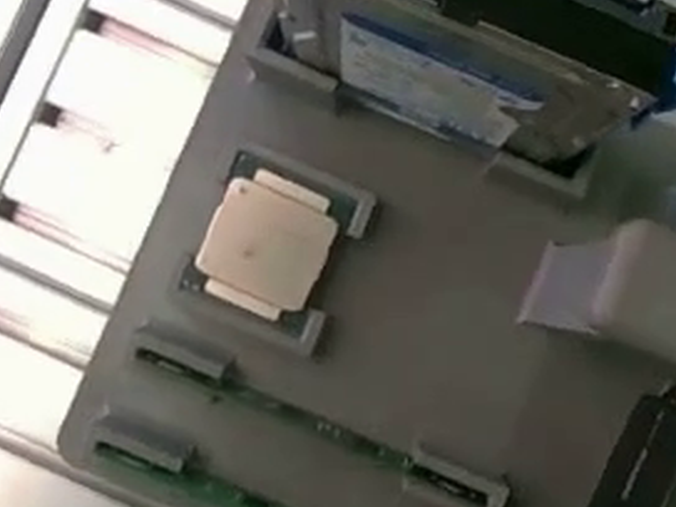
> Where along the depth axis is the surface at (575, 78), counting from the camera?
9.1in
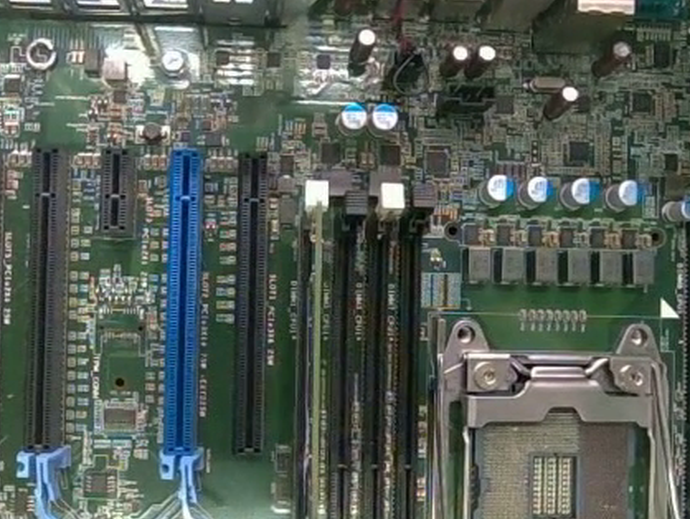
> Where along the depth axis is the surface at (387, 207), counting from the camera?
7.5in
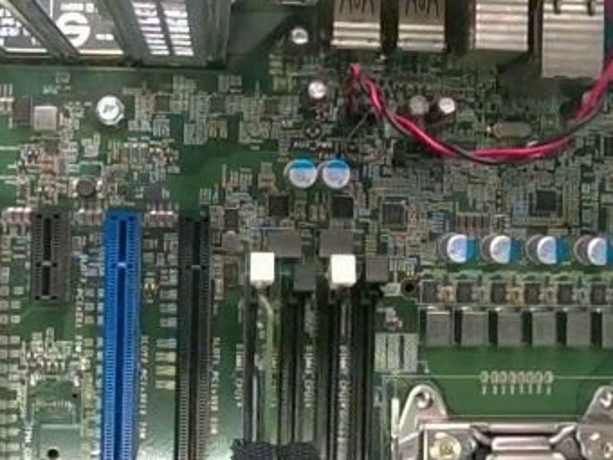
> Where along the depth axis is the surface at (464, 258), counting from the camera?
8.2in
